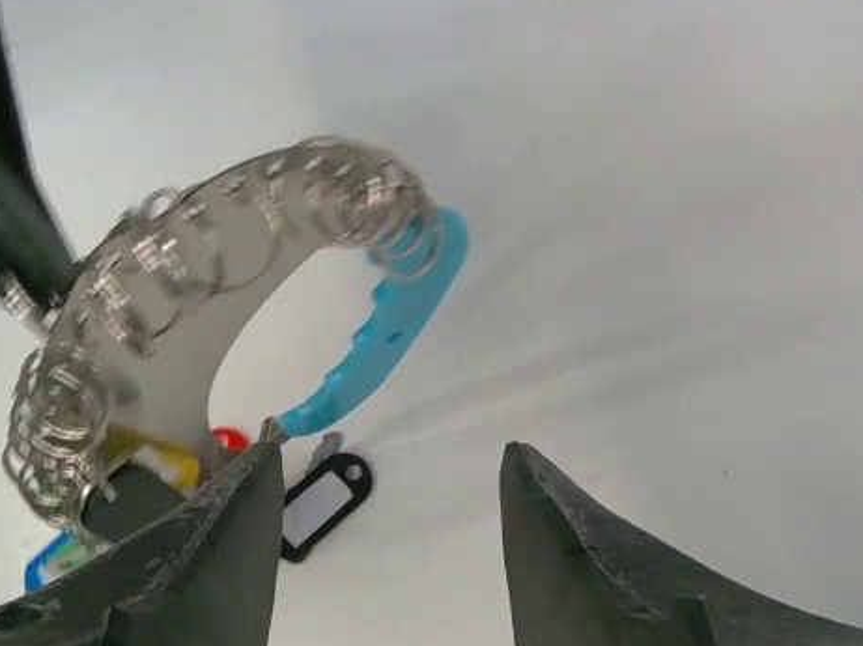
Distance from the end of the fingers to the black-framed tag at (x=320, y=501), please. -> The gap is 163 mm.
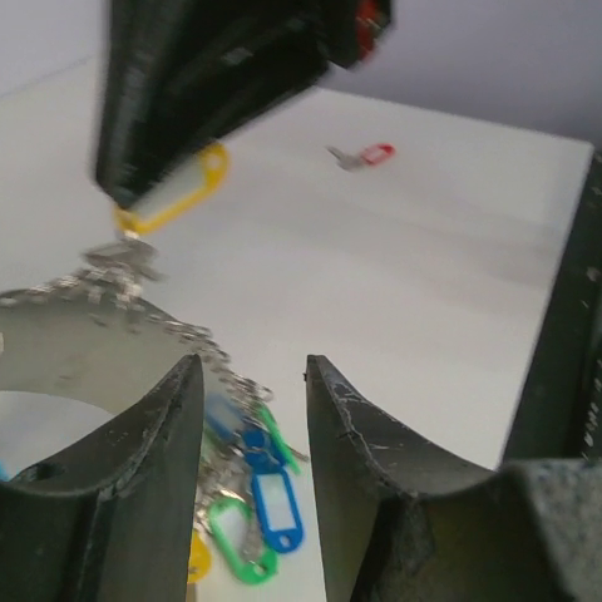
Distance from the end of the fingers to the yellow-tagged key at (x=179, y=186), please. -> The gap is 68 mm.
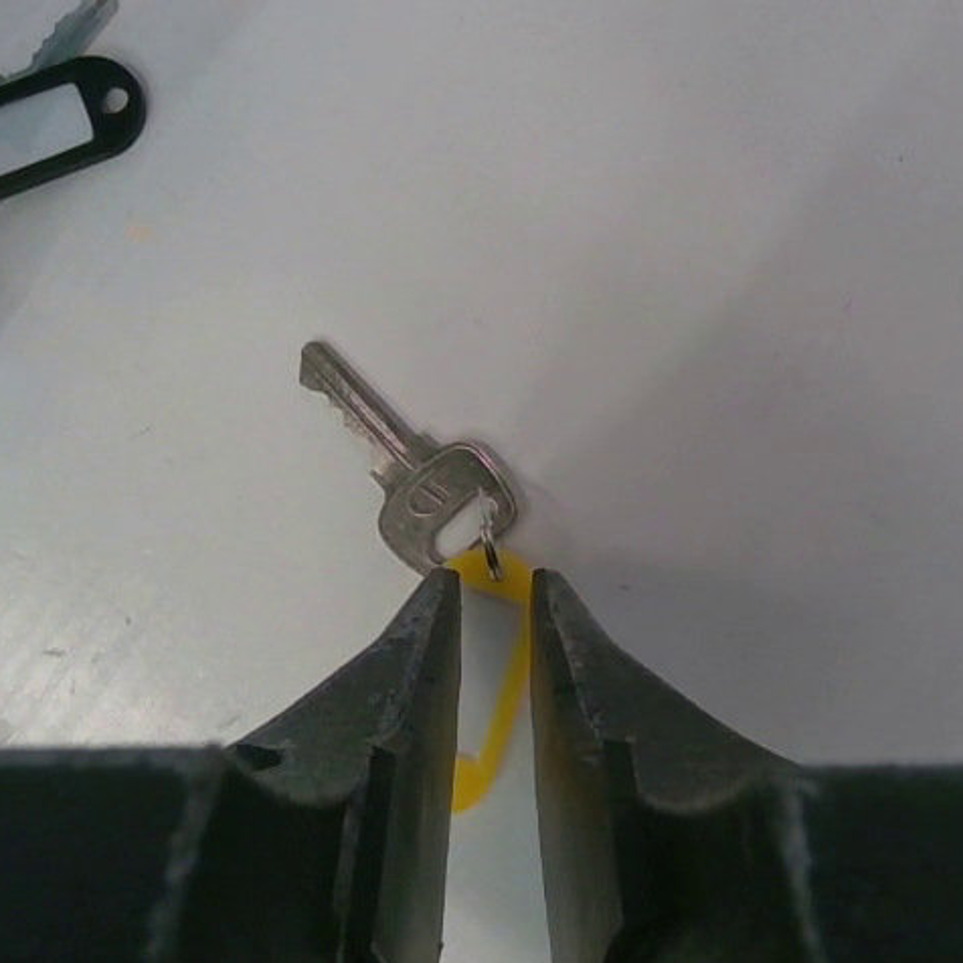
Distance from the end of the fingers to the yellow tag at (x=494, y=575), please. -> The gap is 8 mm.
